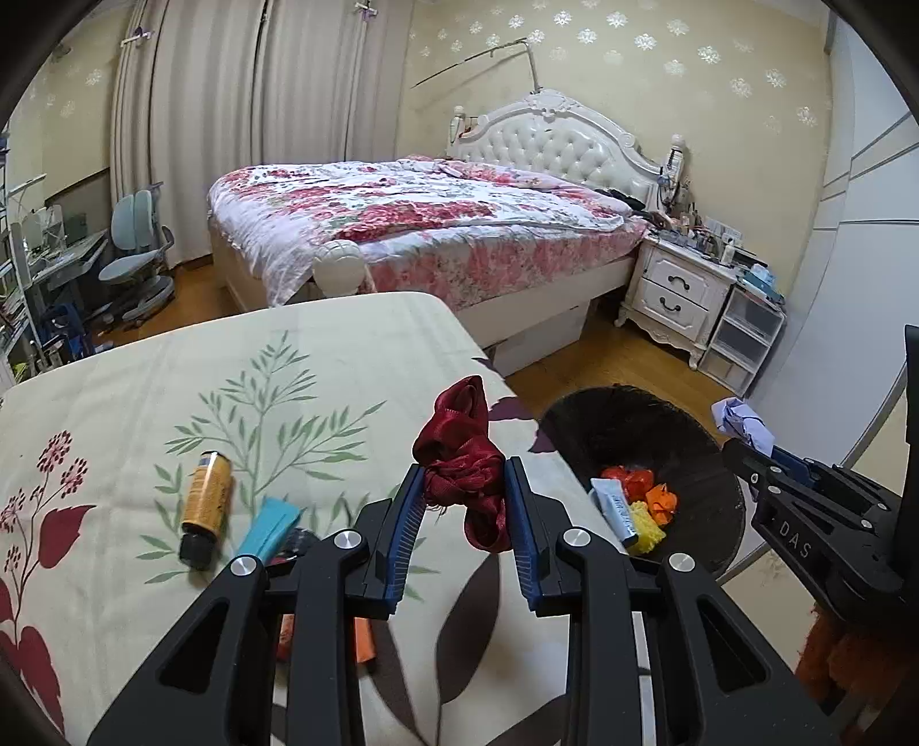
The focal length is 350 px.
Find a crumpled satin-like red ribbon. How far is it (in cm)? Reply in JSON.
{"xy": [459, 459], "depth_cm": 11.8}
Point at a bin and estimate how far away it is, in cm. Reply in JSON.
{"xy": [706, 459], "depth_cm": 36.8}
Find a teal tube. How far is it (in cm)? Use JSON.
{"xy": [269, 528], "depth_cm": 16.4}
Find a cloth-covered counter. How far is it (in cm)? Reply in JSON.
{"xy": [344, 345], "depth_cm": 31.9}
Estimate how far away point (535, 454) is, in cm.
24.7
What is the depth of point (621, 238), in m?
1.377
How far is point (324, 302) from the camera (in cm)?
38.4
